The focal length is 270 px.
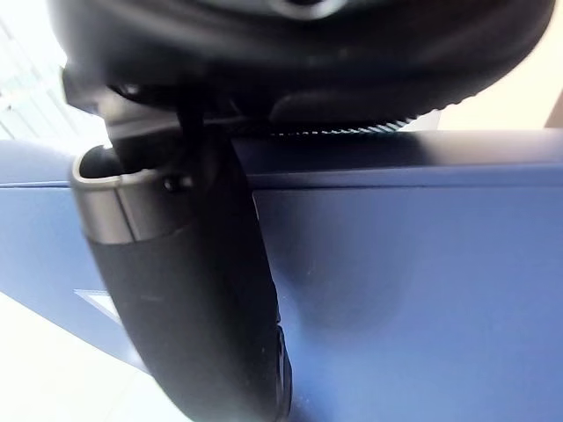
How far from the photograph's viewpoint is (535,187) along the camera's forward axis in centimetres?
6.5

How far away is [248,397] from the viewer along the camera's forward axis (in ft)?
0.24

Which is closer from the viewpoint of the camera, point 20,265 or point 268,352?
point 268,352

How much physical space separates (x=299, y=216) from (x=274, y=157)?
19 millimetres

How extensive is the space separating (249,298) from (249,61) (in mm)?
52

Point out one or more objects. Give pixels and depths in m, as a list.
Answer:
- blue cover (421, 289): 0.086 m

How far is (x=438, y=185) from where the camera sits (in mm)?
68

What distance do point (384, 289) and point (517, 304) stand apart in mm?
42

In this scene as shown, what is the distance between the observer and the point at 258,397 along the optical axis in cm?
7.4

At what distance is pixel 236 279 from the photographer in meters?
0.06

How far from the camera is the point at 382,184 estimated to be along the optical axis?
7.0 centimetres

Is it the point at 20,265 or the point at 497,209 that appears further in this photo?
the point at 20,265

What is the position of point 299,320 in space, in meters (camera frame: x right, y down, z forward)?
(0.005, 0.041, 0.102)

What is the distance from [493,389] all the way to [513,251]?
3.26 inches

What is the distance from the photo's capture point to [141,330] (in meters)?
0.06

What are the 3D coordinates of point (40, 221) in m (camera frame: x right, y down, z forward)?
(-0.114, 0.003, 0.120)

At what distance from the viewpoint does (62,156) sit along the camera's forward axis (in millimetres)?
111
